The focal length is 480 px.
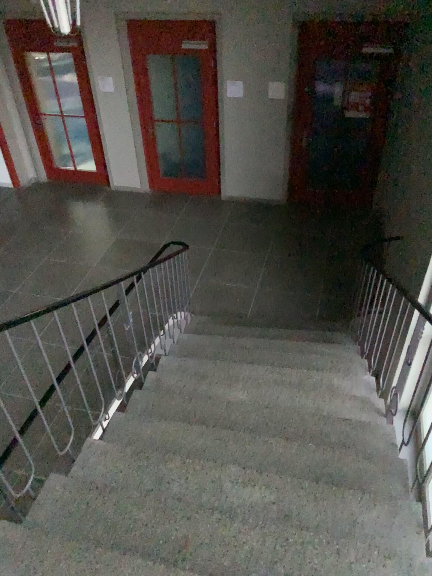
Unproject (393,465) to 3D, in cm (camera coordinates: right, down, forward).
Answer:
(92, 94, 244)

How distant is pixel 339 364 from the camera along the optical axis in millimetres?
3789

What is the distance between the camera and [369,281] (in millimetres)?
4266

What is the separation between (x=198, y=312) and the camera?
4875 mm

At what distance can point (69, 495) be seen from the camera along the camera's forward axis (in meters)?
2.02

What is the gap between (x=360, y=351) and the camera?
408 centimetres

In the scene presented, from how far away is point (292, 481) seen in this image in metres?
2.24

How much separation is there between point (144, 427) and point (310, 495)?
983 millimetres

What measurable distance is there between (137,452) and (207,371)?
119 cm

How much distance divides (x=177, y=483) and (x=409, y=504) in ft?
3.51

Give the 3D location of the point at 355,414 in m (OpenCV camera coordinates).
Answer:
(0.88, 0.82, 2.97)

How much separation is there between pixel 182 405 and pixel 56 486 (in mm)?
1023

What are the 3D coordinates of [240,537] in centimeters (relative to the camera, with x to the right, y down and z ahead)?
(10, 100, 187)

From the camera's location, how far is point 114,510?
1.97 meters

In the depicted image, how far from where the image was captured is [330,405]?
3076 millimetres

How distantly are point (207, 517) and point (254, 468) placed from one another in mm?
428

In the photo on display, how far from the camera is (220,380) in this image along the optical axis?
338cm
